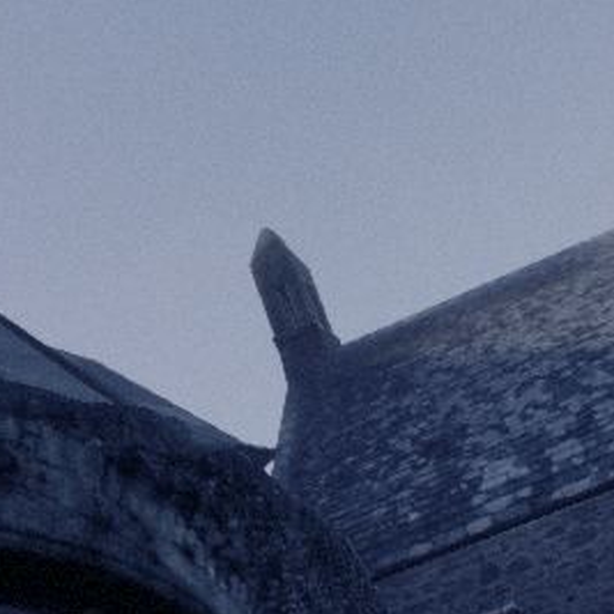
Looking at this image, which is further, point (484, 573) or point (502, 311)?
point (502, 311)

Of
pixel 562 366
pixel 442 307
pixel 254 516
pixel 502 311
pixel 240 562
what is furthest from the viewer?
pixel 442 307

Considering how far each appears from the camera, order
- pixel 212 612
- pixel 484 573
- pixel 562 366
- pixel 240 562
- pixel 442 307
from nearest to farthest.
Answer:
pixel 212 612, pixel 240 562, pixel 484 573, pixel 562 366, pixel 442 307

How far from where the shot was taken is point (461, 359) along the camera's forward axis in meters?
17.2

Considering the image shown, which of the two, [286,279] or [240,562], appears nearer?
[240,562]

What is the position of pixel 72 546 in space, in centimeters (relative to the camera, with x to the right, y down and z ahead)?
(-152, 161, 505)

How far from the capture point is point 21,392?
5468 millimetres

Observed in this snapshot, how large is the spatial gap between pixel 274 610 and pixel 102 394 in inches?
409

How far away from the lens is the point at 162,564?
224 inches

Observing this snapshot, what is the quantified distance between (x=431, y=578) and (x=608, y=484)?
3553 mm

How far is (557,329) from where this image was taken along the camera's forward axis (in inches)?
642

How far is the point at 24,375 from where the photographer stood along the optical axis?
14.5 meters

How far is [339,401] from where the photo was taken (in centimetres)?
1835

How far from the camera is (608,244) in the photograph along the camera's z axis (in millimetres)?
18855

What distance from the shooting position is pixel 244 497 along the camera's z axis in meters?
7.27

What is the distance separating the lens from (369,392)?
1803 centimetres

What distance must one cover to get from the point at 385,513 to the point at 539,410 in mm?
3736

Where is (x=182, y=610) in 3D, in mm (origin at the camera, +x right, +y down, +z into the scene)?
(-952, 2370, 5677)

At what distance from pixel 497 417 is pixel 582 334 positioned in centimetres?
294

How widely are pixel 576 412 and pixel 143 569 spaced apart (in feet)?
33.7

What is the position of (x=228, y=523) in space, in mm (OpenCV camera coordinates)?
(-699, 2010, 6787)

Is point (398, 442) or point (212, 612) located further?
point (398, 442)

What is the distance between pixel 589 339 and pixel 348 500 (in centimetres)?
629
